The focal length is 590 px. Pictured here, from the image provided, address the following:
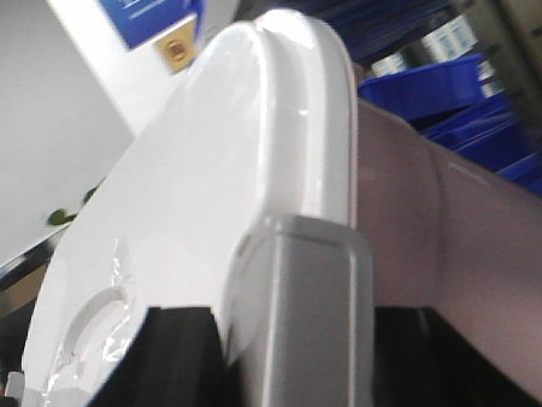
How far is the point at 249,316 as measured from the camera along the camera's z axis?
97 mm

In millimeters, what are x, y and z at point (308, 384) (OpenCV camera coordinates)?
(5, 26, 85)

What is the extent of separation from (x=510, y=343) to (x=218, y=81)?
0.379 feet

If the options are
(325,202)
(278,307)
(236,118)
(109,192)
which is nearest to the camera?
(278,307)

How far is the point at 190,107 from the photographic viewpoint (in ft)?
0.652

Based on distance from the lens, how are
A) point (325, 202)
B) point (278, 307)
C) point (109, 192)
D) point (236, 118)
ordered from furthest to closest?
point (109, 192)
point (236, 118)
point (325, 202)
point (278, 307)

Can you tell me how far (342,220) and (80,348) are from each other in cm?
14.0

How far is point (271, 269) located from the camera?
0.304 ft

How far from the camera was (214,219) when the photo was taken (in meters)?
0.149

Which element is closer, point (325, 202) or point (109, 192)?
point (325, 202)

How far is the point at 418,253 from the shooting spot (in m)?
0.160

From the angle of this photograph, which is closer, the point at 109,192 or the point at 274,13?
the point at 274,13

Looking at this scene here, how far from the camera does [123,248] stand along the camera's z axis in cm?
21.2

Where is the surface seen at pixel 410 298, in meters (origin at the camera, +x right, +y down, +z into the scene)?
(0.036, 0.025, 0.156)

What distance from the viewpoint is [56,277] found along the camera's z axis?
0.919 feet

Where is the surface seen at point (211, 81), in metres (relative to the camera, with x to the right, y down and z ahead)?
(-0.018, -0.038, 0.183)

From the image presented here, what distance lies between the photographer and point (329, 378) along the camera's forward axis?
86mm

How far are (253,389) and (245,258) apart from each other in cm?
2.6

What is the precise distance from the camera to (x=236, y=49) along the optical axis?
0.164 metres

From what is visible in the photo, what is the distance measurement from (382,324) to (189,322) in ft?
0.107

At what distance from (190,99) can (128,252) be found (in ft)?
0.187

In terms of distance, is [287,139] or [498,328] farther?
[498,328]

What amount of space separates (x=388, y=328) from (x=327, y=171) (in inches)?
1.36
